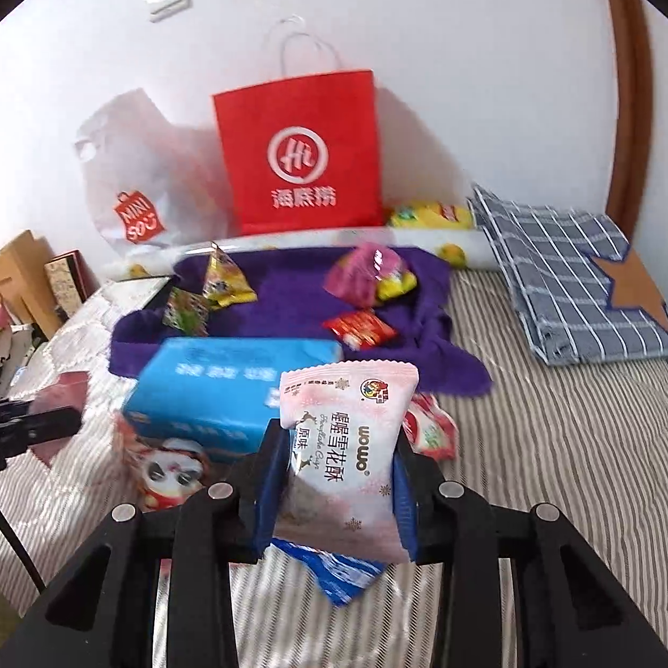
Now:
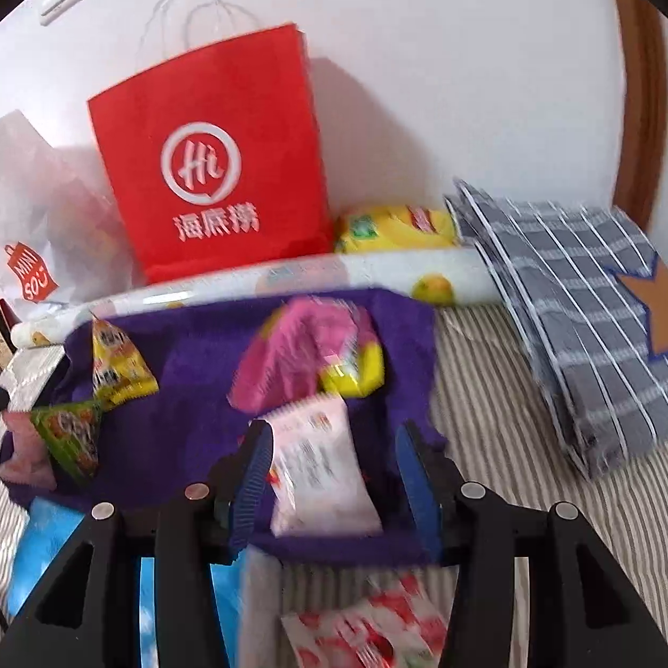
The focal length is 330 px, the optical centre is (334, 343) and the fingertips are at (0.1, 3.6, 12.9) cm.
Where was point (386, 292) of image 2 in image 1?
[420, 250]
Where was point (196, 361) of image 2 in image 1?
[284, 284]
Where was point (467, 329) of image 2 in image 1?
[473, 282]
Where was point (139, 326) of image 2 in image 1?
[241, 259]
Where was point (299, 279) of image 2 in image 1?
[362, 237]
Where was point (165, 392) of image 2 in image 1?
[262, 300]
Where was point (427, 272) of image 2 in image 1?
[448, 242]
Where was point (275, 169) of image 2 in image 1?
[349, 165]
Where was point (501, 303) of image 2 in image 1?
[499, 269]
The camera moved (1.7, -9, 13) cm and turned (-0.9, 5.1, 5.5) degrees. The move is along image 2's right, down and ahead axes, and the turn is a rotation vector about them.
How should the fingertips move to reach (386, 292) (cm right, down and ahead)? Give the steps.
Match in image 1: (420, 250)
Lens distortion: too large to triangulate
Estimated depth ≈ 27.1 cm
Right of the camera ≈ 4.4 cm
Down from the camera ≈ -4.3 cm
Offset = (right, down, depth) − fingertips = (4.4, -4.3, 27.1) − (0.1, 3.6, 12.9) = (4.3, -7.9, 14.2) cm
Between the fingers? no
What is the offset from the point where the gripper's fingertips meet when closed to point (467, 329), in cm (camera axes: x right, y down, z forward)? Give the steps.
Match in image 1: (473, 282)
Lens distortion: too large to triangulate
Estimated depth ≈ 28.2 cm
Right of the camera ≈ 12.1 cm
Down from the camera ≈ -1.3 cm
Offset = (right, down, depth) − fingertips = (12.1, -1.3, 28.2) − (0.1, 3.6, 12.9) = (12.0, -4.9, 15.3) cm
Between the fingers? no
